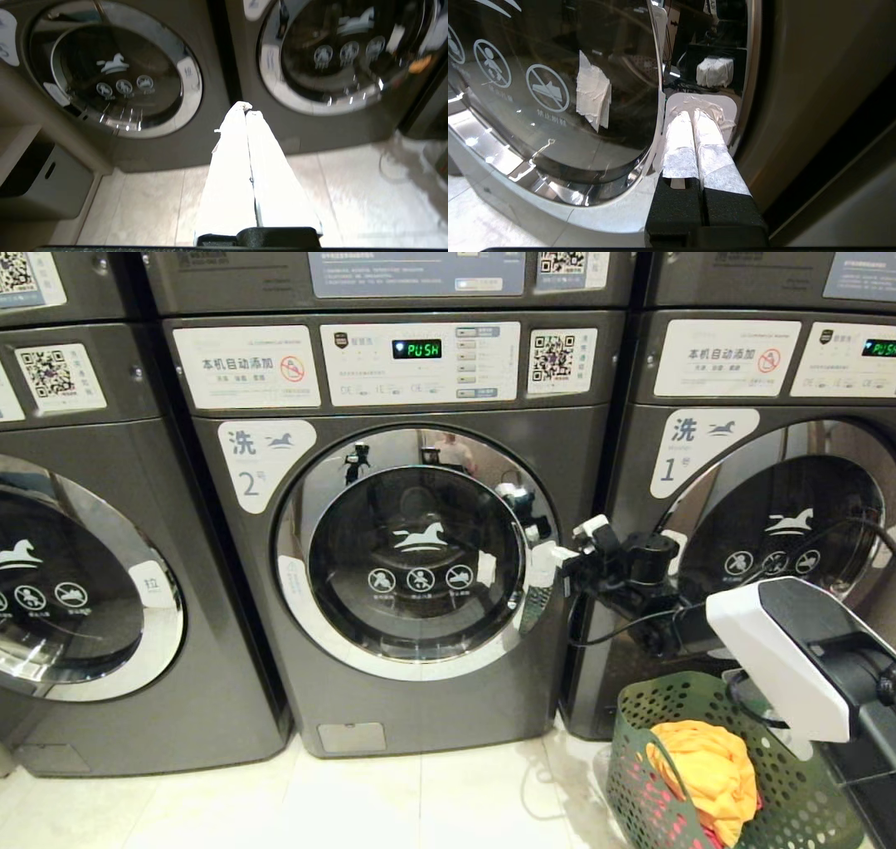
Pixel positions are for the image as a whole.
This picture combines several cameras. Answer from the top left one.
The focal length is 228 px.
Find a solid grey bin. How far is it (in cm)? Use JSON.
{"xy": [41, 185], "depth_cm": 92.5}
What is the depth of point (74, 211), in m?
1.080
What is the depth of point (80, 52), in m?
0.685
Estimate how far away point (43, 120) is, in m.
0.928
